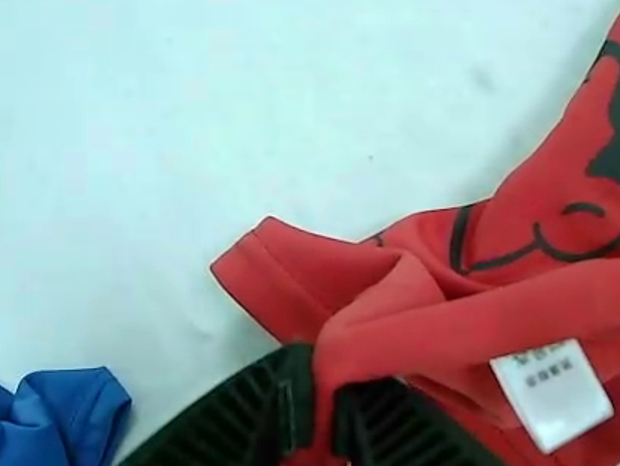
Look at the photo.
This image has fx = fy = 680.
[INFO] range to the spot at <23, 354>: 28 cm
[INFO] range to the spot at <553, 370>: 14 cm
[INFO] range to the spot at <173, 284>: 25 cm
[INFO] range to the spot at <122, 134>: 27 cm
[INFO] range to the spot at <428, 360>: 13 cm
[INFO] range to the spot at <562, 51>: 21 cm
